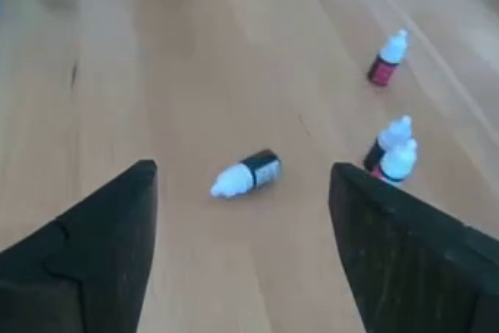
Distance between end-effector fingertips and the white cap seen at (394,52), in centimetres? ~32 centimetres
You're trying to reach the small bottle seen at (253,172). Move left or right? right
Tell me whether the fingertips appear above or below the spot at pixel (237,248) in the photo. above
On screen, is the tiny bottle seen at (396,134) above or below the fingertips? above
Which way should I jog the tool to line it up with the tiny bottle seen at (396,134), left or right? right
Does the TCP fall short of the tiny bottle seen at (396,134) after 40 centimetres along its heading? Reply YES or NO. NO
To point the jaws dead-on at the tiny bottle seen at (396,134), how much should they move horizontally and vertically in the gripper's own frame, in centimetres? right 12 centimetres, down 7 centimetres
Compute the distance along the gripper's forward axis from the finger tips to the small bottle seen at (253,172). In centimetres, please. ~16 centimetres
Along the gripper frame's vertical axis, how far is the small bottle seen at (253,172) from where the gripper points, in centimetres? down 8 centimetres
